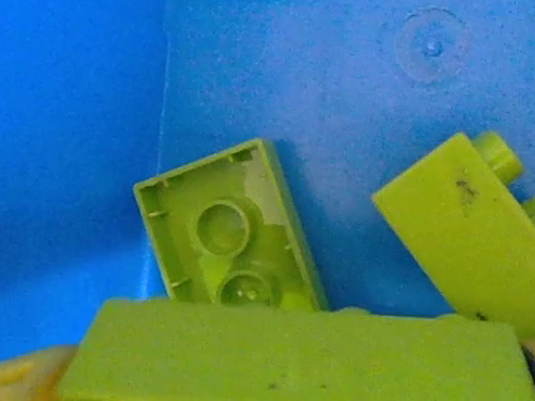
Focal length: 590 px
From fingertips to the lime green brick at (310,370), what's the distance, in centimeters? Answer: roughly 2 centimeters
